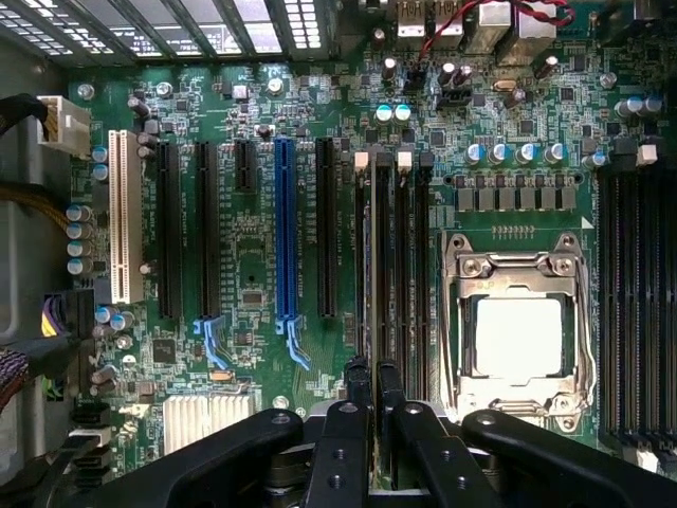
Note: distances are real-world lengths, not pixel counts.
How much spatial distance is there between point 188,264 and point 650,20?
25.1 cm

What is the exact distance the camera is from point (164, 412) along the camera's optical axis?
208 mm

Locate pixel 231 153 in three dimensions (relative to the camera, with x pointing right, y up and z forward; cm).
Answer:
(-5.6, 5.5, 21.7)

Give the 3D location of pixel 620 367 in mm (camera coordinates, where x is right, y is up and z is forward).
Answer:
(146, -56, 213)

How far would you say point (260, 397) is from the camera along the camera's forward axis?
0.219 metres

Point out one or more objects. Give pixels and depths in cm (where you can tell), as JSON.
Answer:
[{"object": "silver processor socket", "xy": [518, 328], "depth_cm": 20.8}, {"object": "slim green ram stick", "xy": [372, 254]}]

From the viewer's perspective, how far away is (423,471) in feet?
0.267

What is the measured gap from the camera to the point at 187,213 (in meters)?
0.218

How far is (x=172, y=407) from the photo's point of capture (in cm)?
21.0

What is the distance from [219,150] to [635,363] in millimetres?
241

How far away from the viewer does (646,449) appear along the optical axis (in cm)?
20.1

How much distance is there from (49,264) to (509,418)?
0.721 ft

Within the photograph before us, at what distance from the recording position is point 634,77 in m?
0.213

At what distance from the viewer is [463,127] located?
0.704 ft

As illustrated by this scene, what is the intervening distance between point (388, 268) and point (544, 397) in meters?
0.103
